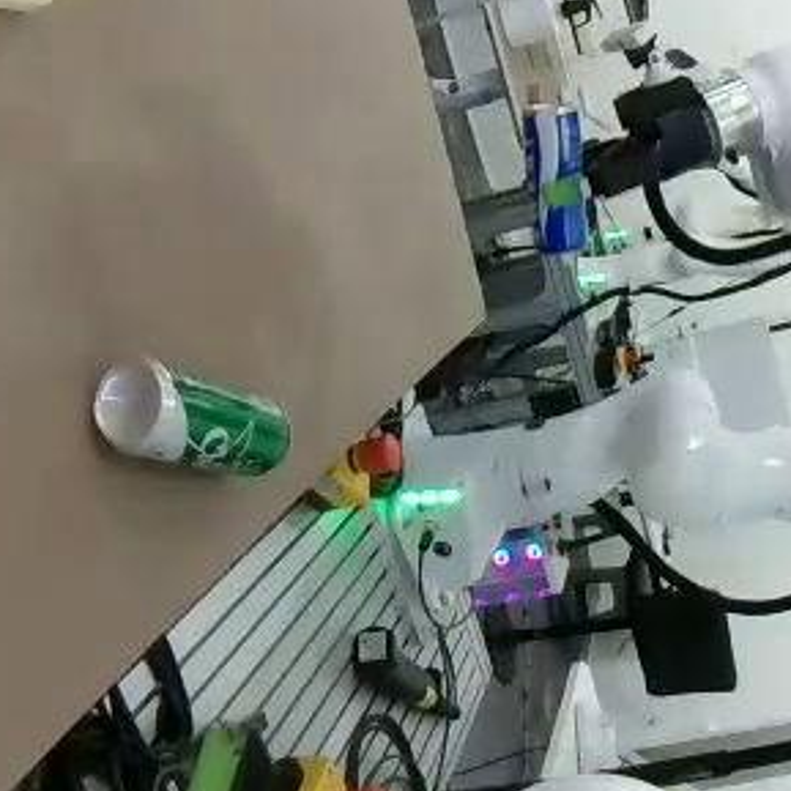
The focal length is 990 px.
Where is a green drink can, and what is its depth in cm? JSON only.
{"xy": [165, 414], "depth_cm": 48.8}
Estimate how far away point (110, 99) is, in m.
0.551
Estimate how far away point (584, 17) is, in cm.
328.8
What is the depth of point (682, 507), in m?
1.116
